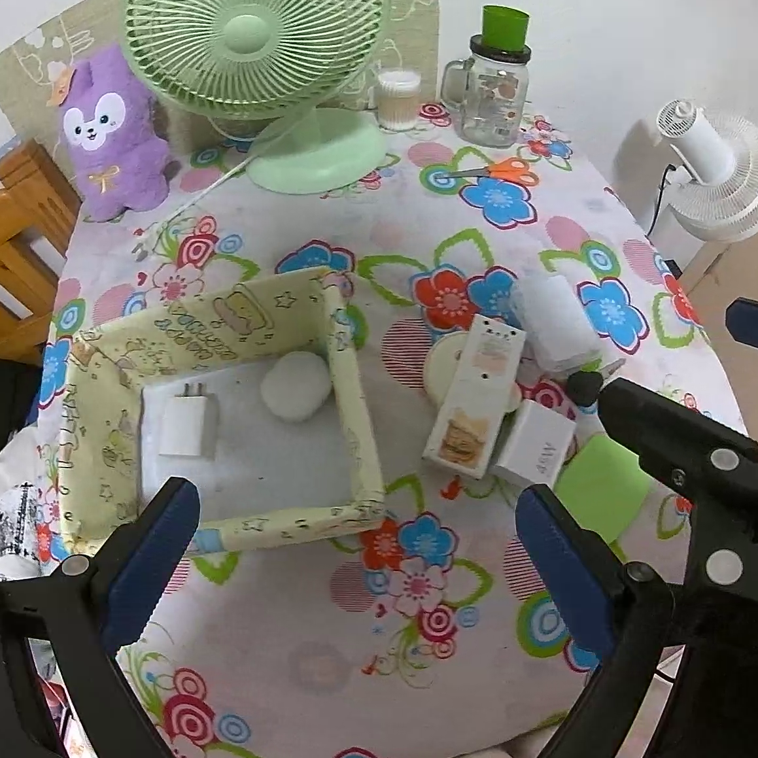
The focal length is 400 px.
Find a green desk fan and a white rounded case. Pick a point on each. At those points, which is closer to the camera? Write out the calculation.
Green desk fan: at (259, 37), depth ≈ 21.2 cm
White rounded case: at (295, 384), depth ≈ 29.3 cm
Compare the depths: 21.2 < 29.3
Answer: green desk fan
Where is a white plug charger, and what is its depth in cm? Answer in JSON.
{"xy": [186, 424], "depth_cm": 28.0}
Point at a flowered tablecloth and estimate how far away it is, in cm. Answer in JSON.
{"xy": [285, 599], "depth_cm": 25.3}
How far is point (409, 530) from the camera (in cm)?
26.9
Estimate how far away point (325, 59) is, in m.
0.246
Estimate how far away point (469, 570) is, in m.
0.252
